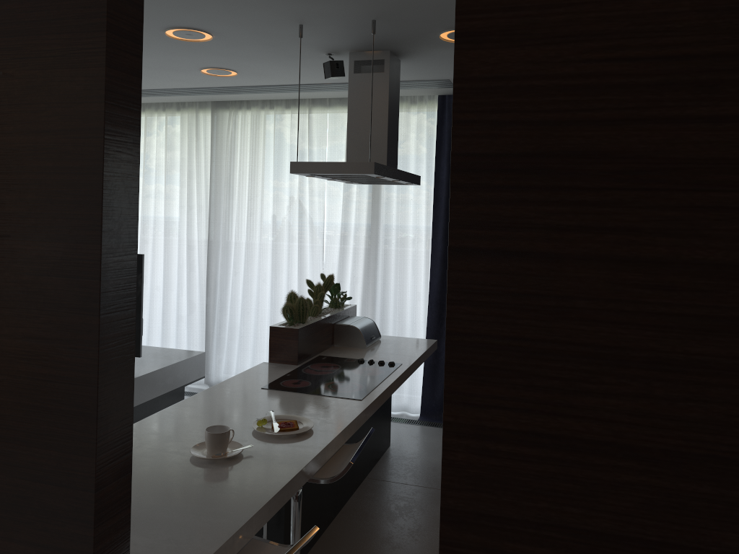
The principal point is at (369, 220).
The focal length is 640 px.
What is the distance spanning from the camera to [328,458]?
2.34 meters

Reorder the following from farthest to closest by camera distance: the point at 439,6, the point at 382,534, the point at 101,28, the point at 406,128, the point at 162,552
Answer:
the point at 406,128 > the point at 382,534 > the point at 439,6 > the point at 162,552 > the point at 101,28

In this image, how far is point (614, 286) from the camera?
0.93 metres

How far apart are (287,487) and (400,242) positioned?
10.6ft

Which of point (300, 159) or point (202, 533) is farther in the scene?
point (300, 159)

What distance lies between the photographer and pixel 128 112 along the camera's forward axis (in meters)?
1.26

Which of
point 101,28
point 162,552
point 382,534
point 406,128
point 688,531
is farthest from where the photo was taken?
point 406,128

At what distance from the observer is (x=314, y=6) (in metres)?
2.93

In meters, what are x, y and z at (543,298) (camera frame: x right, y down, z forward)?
(0.26, 0.12, 0.96)

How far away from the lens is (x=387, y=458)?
165 inches

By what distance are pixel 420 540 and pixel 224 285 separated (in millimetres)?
3061

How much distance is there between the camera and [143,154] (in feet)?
19.2

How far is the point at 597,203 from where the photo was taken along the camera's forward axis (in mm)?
941

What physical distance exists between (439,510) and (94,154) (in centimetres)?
299

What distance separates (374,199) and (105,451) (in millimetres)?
4048

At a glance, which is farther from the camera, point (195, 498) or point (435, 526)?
point (435, 526)

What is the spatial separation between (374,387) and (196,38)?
210 centimetres

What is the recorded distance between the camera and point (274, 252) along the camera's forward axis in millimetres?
5437

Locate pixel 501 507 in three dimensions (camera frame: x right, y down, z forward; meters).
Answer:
(0.20, 0.44, 0.98)

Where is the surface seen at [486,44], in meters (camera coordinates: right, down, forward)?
(0.18, -0.27, 0.99)

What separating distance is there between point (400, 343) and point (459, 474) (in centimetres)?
322

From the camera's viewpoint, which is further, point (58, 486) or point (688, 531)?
point (58, 486)

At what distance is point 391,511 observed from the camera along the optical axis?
3449 mm
